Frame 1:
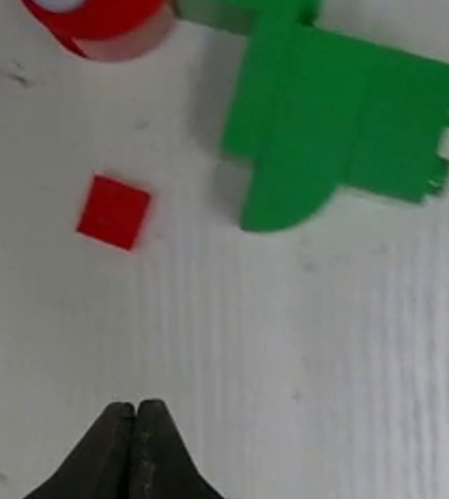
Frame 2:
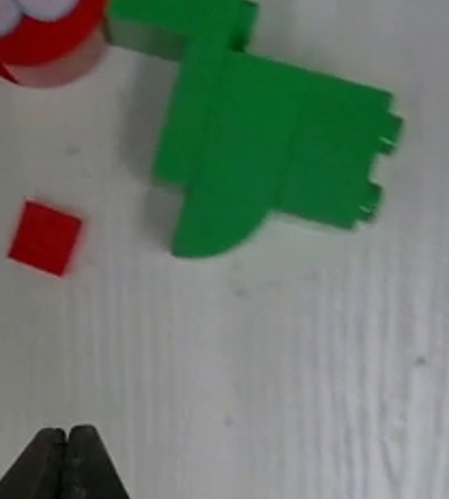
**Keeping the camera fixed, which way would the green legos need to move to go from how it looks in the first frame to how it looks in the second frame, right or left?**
left

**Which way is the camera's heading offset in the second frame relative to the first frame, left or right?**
right

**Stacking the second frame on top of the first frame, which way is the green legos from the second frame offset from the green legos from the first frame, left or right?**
left

